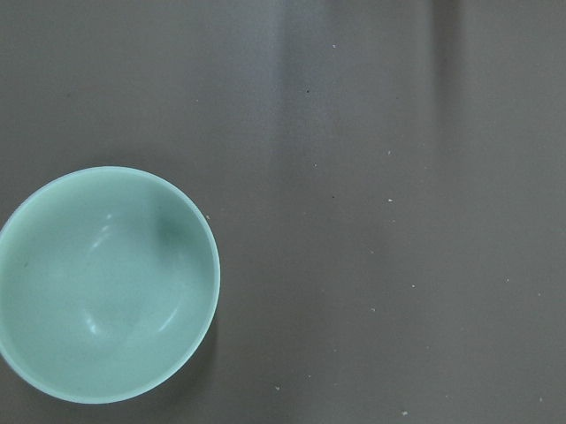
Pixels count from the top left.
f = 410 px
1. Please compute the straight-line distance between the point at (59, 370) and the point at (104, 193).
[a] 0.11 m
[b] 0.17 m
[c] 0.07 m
[a]
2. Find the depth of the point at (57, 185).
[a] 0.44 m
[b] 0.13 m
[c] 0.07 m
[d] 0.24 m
[d]
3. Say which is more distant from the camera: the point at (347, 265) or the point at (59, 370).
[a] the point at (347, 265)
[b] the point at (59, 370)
[a]
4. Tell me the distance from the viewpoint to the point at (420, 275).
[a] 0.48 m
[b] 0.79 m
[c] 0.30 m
[c]
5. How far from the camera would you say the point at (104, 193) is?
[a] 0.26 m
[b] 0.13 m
[a]
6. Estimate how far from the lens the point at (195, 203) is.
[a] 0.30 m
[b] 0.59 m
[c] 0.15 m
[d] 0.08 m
[a]
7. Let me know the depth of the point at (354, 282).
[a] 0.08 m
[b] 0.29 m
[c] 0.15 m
[b]
